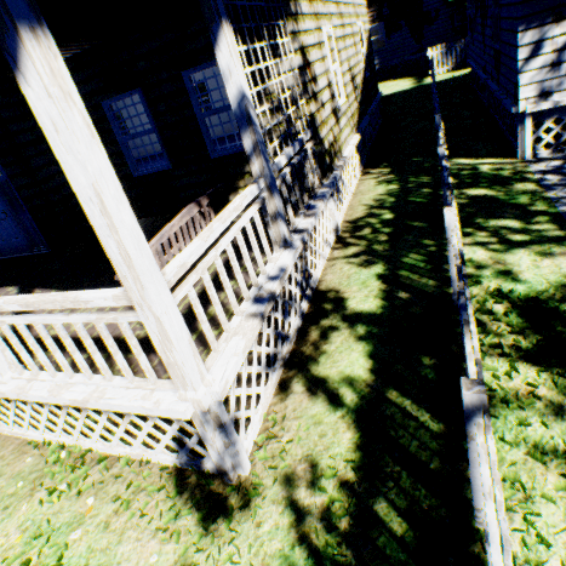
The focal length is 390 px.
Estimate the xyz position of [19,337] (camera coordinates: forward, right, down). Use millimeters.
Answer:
(5102, -3607, 736)

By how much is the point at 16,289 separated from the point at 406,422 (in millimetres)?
6940

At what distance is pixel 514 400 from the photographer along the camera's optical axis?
12.2 ft

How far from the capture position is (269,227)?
473 centimetres

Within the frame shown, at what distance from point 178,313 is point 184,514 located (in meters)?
1.92

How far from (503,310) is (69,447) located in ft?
17.4

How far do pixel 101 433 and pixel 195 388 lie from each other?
91.4 inches

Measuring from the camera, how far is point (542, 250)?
5.48m

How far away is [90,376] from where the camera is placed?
360 centimetres

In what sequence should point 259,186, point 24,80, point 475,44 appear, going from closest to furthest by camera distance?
point 24,80
point 259,186
point 475,44

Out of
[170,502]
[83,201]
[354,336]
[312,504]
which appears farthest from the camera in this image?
[354,336]

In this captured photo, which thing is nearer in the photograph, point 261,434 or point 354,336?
point 261,434

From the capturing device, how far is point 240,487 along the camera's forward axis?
362 centimetres

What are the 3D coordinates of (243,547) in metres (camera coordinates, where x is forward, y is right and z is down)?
(3.19, -0.33, 2.07)

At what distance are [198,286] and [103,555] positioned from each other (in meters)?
2.83

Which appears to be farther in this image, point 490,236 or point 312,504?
point 490,236

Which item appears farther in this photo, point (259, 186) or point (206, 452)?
point (259, 186)

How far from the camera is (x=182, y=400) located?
314 cm

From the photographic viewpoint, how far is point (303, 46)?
245 inches

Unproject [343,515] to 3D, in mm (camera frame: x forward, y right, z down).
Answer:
(3208, 455, 1802)

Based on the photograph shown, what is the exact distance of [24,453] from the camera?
4.66 m

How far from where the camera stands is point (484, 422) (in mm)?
2184

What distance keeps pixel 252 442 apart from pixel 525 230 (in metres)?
4.97
